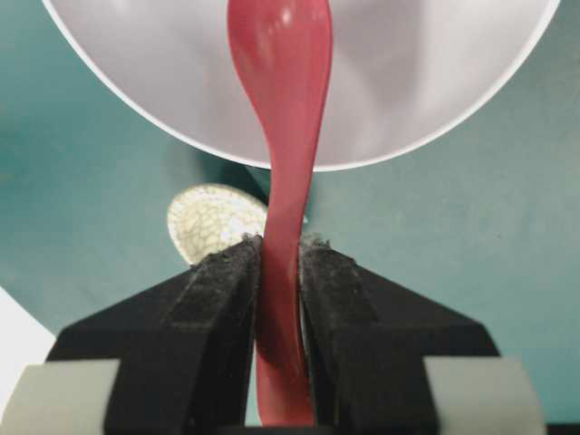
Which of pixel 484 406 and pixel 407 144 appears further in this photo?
pixel 407 144

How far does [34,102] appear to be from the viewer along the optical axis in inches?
11.55

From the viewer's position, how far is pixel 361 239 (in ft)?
0.958

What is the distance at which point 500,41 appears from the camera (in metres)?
0.161

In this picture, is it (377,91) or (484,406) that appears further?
(377,91)

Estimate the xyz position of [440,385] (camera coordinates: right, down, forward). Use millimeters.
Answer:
(20, 20, 74)

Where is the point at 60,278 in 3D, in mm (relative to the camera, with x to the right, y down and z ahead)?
(-152, 35, 395)

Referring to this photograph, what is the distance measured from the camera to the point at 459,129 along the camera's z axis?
23.9cm

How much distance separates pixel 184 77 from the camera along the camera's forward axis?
0.654ft

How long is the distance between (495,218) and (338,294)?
0.179 m

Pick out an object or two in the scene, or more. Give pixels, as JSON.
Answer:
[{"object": "spoon", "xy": [278, 118]}]

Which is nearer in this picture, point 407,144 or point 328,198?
point 407,144

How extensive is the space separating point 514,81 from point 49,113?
21.8 cm

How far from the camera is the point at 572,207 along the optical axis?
9.72 inches

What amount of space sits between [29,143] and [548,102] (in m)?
0.254

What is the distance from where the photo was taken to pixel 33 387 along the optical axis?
75 mm

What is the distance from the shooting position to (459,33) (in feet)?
0.574

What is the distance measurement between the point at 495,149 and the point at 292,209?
0.394 ft
